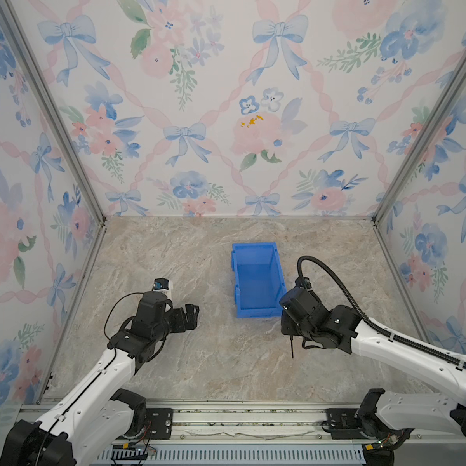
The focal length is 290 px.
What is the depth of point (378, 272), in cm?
105.5
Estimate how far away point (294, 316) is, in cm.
63.5
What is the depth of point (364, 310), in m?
0.961
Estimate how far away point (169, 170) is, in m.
1.084
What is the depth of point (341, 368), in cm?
84.8
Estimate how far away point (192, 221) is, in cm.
121.3
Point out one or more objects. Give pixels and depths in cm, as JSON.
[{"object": "blue plastic bin", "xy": [259, 283], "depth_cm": 104.7}]
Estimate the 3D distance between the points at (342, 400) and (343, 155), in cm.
79.2
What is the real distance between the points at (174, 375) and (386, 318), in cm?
69.4
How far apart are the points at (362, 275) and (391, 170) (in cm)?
40.8
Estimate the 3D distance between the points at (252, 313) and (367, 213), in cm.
72.5
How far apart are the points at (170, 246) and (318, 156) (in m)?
0.643
